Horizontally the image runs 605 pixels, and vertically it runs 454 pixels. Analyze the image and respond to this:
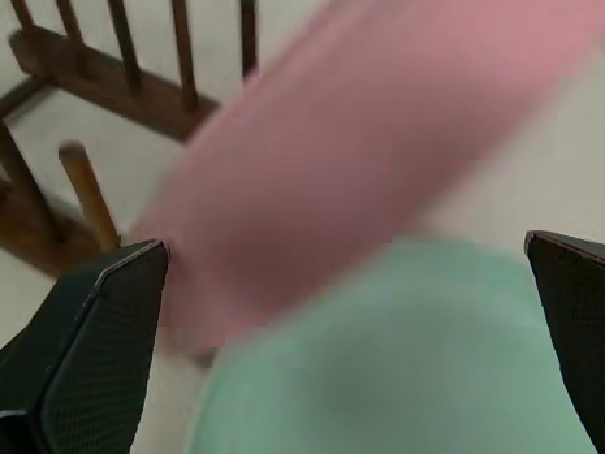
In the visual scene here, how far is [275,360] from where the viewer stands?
0.219 m

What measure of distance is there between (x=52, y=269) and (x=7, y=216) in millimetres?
36

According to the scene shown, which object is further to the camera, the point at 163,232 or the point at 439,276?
the point at 439,276

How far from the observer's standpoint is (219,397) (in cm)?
20.7

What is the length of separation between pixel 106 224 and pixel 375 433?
134 mm

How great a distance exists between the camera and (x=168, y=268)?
103mm

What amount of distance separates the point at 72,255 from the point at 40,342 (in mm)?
178

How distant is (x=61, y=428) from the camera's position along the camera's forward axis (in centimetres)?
6.1

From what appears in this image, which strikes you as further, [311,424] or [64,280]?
[311,424]

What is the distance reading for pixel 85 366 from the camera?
0.066 meters

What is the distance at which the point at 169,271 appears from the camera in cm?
10.4

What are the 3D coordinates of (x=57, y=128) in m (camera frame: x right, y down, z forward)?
(-0.143, -0.058, 0.299)

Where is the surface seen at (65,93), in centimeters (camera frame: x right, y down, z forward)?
(-14.5, -8.2, 31.2)

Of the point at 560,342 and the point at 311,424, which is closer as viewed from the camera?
the point at 560,342

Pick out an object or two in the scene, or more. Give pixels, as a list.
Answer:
- pink plate (413, 106)

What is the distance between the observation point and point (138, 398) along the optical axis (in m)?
0.085

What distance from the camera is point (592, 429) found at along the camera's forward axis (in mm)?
81
